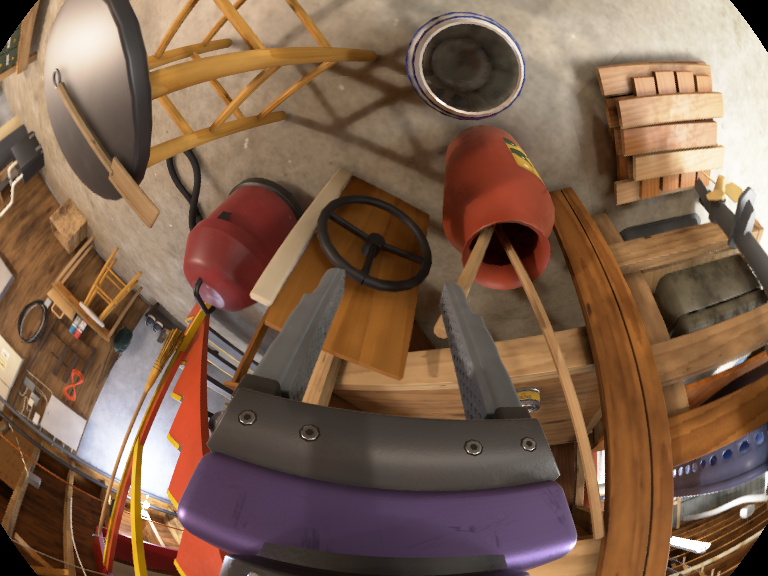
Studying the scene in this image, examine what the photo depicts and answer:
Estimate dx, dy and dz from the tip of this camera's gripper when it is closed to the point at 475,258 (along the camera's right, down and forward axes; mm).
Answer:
(116, -39, 179)

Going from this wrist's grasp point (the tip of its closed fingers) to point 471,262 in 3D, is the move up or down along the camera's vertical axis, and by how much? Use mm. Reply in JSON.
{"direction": "up", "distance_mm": 33}

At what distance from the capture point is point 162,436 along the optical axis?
1.980 meters

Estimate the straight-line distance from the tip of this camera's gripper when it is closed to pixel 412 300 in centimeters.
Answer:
48.0

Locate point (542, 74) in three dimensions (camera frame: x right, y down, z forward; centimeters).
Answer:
(40.9, -55.1, 46.0)

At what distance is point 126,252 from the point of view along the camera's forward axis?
1579mm

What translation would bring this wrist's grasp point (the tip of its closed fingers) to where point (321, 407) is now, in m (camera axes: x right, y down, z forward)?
(-0.021, 0.029, -0.109)

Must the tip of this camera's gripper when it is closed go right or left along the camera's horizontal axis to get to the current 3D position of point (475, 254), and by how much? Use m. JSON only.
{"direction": "right", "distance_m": 0.119}

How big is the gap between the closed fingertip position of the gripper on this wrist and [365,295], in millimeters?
426

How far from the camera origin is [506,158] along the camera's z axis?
43.5 cm

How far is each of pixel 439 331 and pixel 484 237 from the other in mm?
192

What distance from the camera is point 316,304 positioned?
12.1 centimetres

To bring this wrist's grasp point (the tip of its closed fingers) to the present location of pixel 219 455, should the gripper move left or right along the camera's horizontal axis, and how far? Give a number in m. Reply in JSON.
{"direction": "left", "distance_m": 0.040}

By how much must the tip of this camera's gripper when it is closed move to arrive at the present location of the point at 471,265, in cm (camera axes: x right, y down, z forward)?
(10.7, -2.9, 16.9)

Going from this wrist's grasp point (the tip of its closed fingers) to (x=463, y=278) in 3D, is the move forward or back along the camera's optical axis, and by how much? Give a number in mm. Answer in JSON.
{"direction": "forward", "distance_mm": 151}

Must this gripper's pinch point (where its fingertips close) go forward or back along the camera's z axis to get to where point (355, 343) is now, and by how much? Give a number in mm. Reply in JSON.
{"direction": "forward", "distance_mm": 350}

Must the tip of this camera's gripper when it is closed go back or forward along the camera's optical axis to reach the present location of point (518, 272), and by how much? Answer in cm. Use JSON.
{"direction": "forward", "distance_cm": 27.6}

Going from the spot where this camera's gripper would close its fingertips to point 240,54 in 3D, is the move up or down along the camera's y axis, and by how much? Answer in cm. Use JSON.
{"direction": "up", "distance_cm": 30.6}
